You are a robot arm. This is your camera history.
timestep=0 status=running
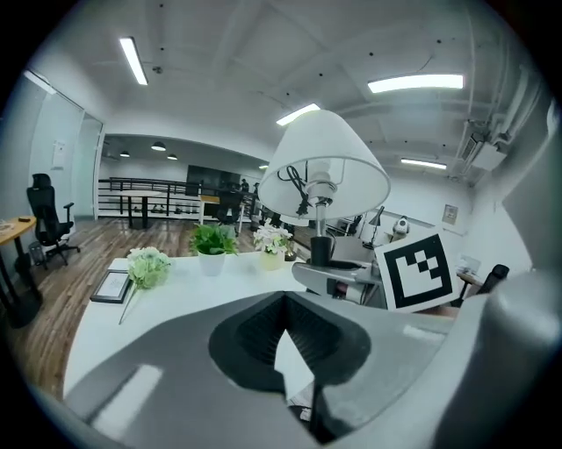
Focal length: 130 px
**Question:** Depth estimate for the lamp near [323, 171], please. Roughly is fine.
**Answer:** roughly 0.2 meters

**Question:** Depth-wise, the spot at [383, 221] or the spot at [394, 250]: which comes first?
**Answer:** the spot at [394, 250]

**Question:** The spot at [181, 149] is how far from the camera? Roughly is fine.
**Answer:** roughly 3.1 meters

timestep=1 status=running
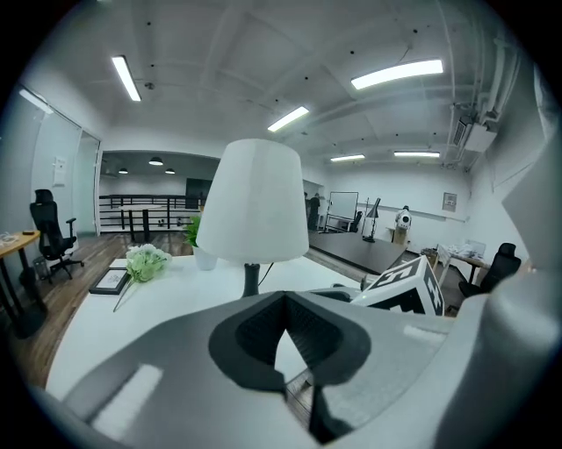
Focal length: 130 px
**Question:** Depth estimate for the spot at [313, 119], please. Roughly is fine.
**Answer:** roughly 2.8 meters

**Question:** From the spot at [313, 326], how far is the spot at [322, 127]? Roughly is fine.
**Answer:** roughly 4.2 meters

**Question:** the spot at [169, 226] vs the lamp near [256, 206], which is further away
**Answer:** the spot at [169, 226]

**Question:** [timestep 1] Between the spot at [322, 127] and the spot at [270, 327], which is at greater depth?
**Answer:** the spot at [322, 127]

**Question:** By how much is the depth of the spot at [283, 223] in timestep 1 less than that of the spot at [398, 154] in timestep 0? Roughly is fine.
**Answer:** 2.7 meters

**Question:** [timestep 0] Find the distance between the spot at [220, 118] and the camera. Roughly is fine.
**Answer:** roughly 2.6 meters

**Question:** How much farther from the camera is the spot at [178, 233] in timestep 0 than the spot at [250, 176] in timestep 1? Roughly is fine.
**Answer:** 2.2 meters

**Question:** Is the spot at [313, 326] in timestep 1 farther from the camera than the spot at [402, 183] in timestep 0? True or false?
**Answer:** false

